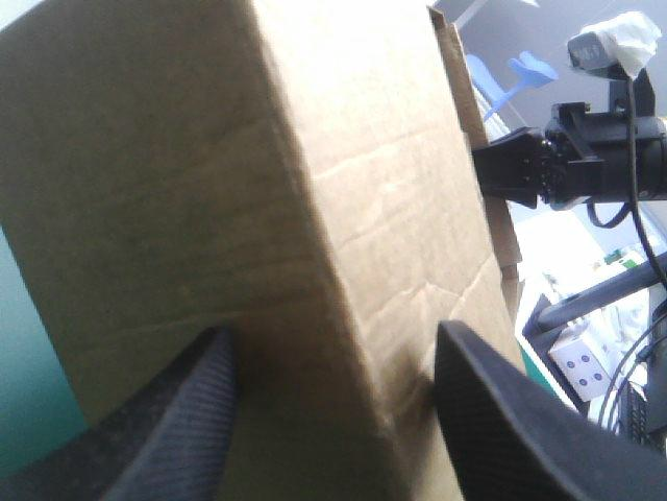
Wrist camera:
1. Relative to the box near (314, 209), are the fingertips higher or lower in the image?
lower
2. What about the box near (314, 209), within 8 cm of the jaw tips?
yes
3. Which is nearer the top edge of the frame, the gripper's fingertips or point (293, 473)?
the gripper's fingertips
